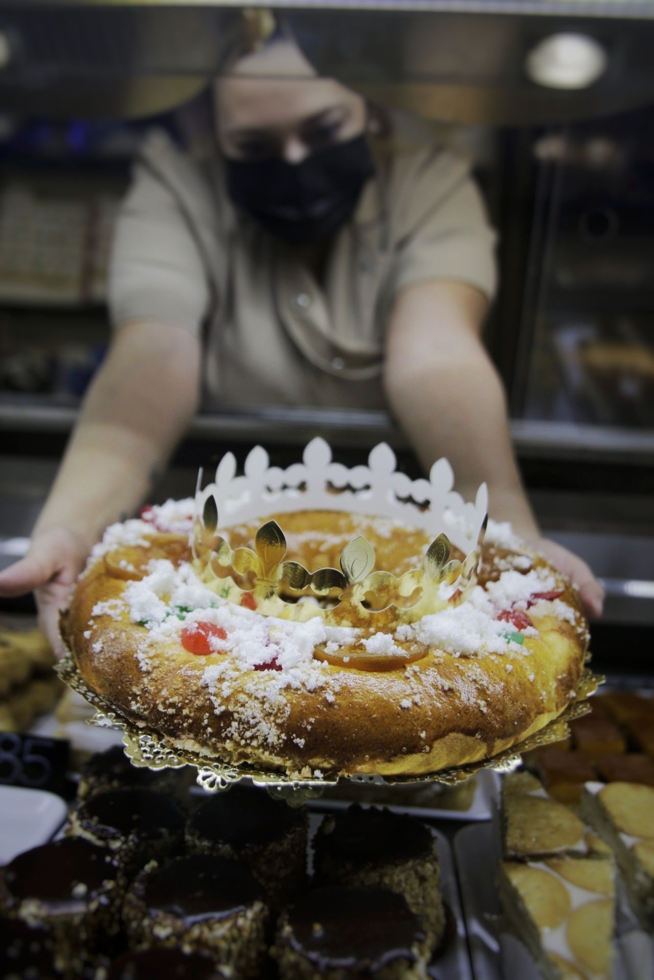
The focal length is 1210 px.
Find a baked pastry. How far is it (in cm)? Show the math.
Location: (320, 662)
Edge pixels: (65, 631), (579, 670)
Apparent span = √((579 − 65)² + (670 − 631)²) = 515 px
Physical span ≈ 32.7 cm
Distance = focal length × physical span / apparent span = 1210 × 32.7 / 515 = 76.8 cm
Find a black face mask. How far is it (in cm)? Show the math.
Location: (303, 190)
Edge pixels: (234, 202), (372, 174)
Apparent span = √((372 − 234)² + (202 − 174)²) = 141 px
Physical span ≈ 11.9 cm
Distance = focal length × physical span / apparent span = 1210 × 11.9 / 141 = 102.1 cm
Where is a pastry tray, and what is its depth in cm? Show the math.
Location: (299, 786)
Edge pixels: (91, 723), (566, 735)
Apparent span = √((566 − 91)² + (735 − 723)²) = 475 px
Physical span ≈ 29.2 cm
Distance = focal length × physical span / apparent span = 1210 × 29.2 / 475 = 74.4 cm
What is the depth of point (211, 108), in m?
1.043
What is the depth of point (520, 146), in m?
1.045
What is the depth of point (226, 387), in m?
1.087
